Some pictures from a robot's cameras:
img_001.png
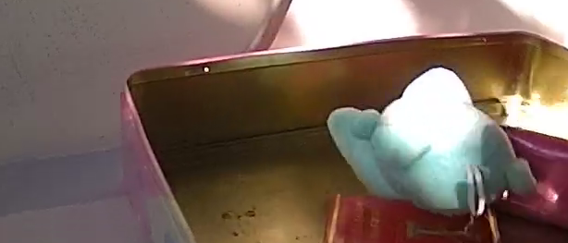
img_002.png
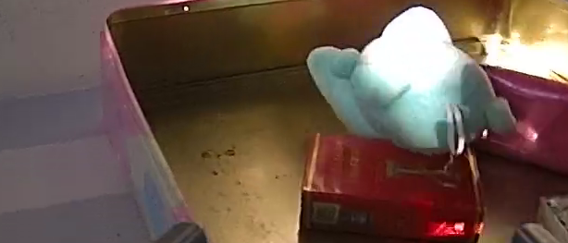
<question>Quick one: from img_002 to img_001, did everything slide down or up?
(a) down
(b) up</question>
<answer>(a) down</answer>
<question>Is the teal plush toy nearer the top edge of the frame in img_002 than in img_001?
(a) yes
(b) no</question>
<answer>(a) yes</answer>
